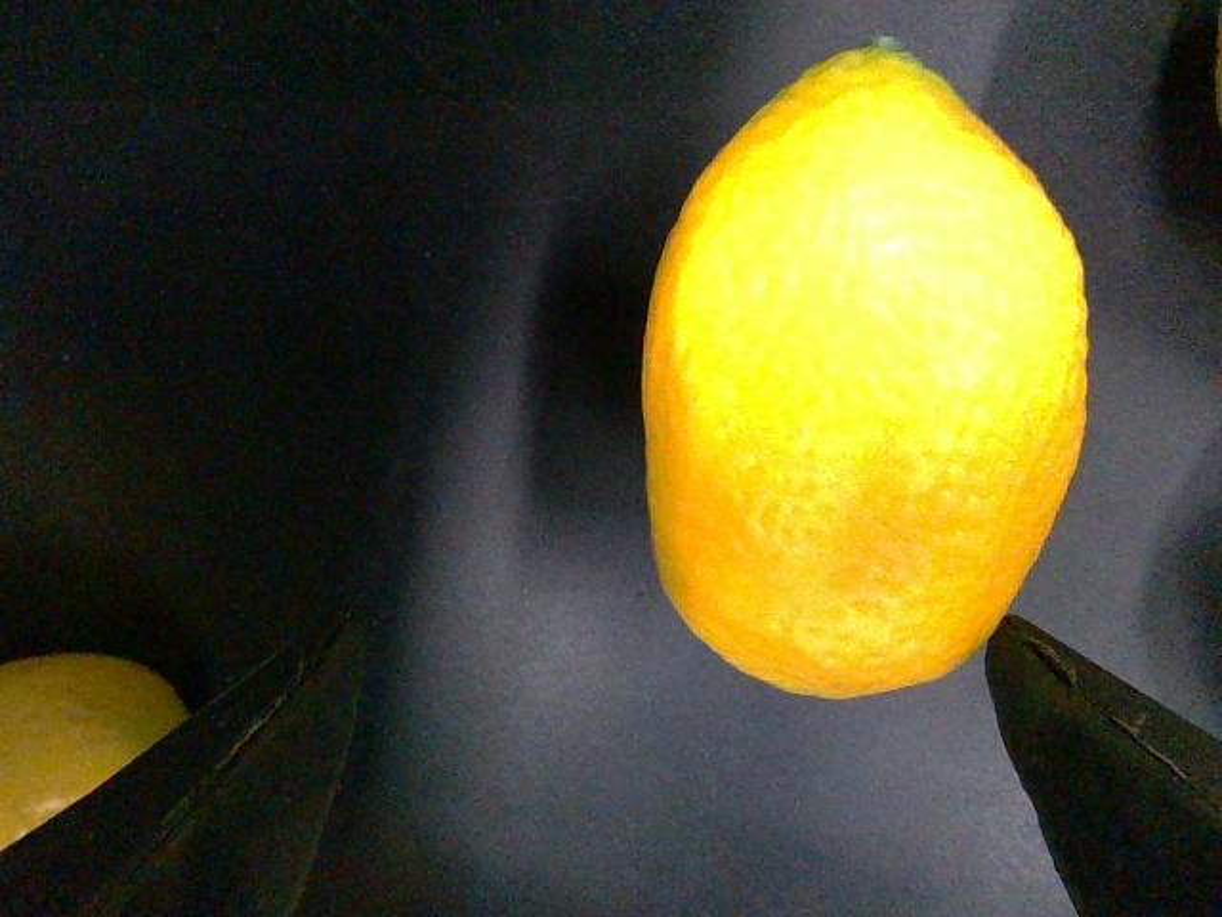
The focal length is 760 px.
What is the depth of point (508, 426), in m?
0.15
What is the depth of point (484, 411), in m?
0.15
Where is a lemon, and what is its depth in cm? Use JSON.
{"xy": [871, 373], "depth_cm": 8.0}
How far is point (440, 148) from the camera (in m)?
0.14
